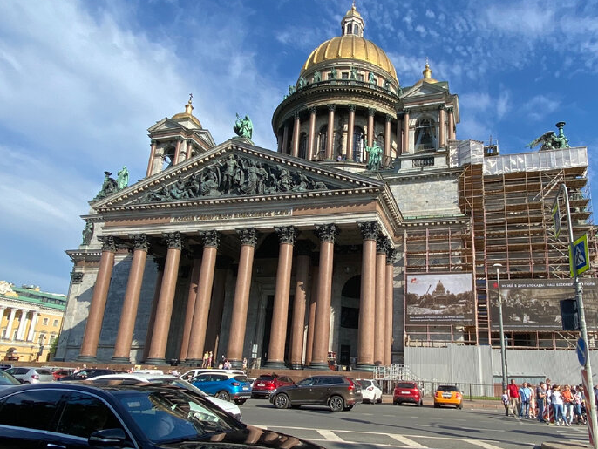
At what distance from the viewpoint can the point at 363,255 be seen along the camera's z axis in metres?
34.3

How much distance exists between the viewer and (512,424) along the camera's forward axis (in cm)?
1754

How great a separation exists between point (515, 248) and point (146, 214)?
97.5ft

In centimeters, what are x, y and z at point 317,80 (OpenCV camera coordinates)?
(256, -1704, 5863)

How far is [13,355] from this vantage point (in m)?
71.5

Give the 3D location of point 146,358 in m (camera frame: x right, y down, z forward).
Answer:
(-10.71, 9.73, 35.53)

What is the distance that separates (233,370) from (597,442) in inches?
858

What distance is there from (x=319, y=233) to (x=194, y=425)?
29.8 metres

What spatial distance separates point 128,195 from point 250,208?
36.5 feet

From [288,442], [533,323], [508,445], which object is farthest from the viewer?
[533,323]

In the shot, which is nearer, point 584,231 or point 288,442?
point 288,442

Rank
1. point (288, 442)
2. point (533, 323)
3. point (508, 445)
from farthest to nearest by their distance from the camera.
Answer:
point (533, 323) > point (508, 445) > point (288, 442)

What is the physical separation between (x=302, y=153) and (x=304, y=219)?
2423 centimetres

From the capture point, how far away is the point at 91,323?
38.2 meters

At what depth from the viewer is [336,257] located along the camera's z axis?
4036cm

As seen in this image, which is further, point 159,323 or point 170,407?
point 159,323

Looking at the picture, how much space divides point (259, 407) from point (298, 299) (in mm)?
14731

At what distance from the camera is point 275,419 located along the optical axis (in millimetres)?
15554

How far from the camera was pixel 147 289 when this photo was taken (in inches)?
1874

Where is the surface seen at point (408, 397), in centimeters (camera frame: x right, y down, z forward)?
(635, 1002, 2635)

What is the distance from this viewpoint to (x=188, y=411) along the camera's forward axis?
220 inches

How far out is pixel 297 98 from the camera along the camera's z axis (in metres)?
59.0

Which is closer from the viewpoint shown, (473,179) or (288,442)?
(288,442)
